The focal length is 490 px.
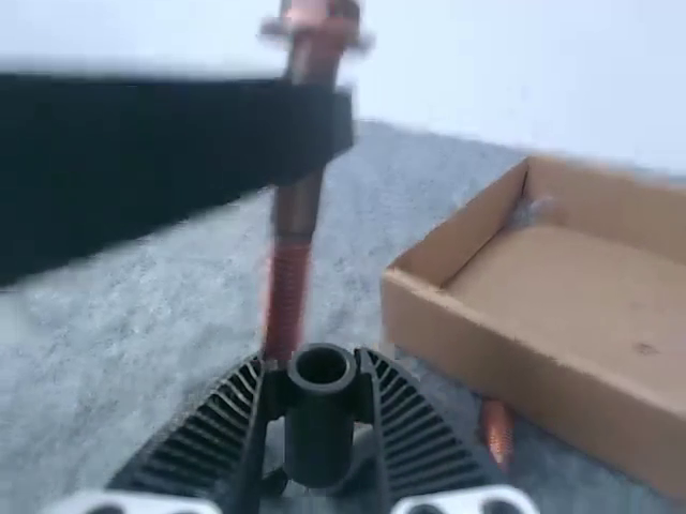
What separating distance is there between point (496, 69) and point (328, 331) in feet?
0.845

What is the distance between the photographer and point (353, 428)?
12.8 centimetres

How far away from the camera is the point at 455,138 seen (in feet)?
1.260

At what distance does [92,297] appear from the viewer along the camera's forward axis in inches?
10.04

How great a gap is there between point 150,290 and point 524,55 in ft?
0.987

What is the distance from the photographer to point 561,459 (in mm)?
169

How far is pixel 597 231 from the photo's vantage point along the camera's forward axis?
0.891 ft

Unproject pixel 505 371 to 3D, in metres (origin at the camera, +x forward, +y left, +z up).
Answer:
(0.179, -0.061, -0.043)

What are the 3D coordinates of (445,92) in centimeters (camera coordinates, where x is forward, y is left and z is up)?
(39.7, -8.7, 13.2)

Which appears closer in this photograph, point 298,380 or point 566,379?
point 298,380

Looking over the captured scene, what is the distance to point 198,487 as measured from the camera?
81 millimetres

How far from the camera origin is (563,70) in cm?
34.4

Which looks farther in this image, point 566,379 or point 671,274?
point 671,274

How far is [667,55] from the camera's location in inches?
12.11

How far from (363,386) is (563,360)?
0.263 ft

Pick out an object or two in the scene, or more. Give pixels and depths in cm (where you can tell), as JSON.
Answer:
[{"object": "black sleeve", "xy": [319, 419], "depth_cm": 11.8}, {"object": "held bolt", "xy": [292, 225]}, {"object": "loose copper bolt", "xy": [495, 432], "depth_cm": 17.1}]

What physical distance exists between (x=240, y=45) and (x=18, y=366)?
400 mm
